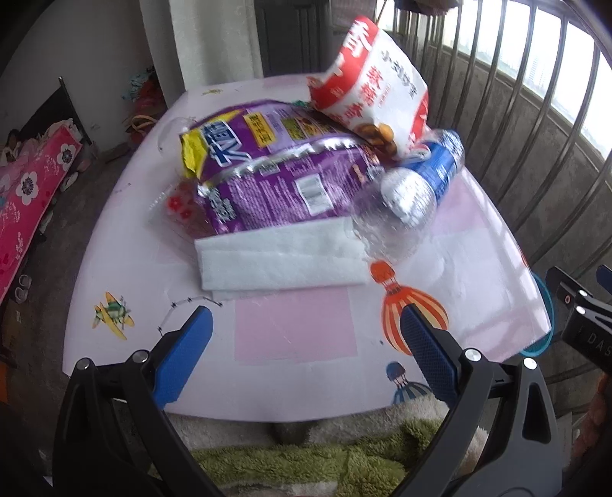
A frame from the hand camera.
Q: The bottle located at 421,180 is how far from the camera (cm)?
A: 17.7 centimetres.
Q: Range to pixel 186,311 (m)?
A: 0.185 metres.
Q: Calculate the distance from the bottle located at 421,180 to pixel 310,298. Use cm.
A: 13.6 centimetres.
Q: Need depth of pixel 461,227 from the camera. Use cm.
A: 22.5 centimetres.
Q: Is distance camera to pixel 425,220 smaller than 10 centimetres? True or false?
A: False.
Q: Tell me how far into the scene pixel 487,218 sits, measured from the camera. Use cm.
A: 23.0 centimetres.
